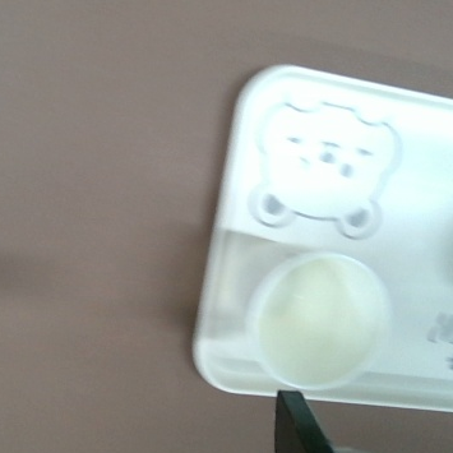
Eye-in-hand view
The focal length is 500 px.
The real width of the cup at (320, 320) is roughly 8.0 centimetres.
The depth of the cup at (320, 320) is 33.4 centimetres.
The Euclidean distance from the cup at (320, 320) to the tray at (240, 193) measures 10.3 centimetres.
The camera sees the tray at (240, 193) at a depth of 32.3 centimetres.
